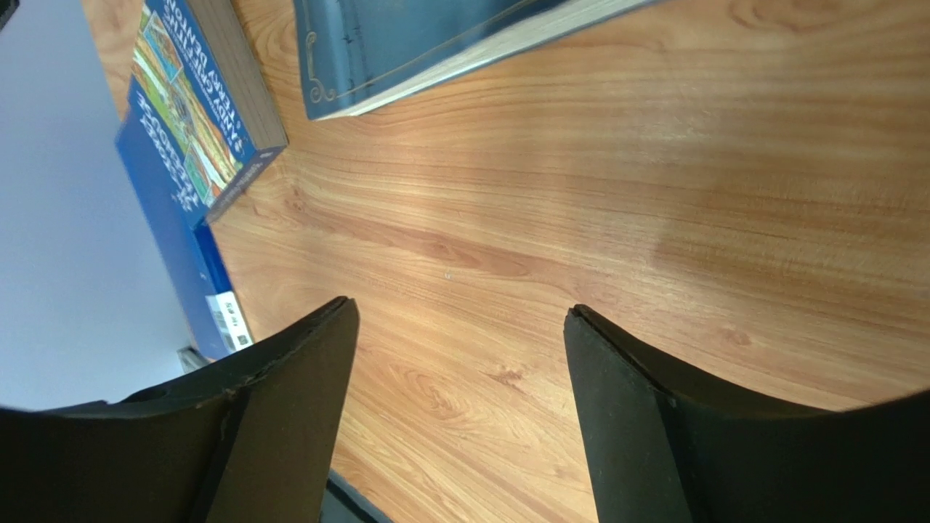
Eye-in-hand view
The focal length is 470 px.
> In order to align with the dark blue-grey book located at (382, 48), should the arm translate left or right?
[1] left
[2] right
1
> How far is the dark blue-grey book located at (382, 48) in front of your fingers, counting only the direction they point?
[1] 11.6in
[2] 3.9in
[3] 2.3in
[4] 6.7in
2
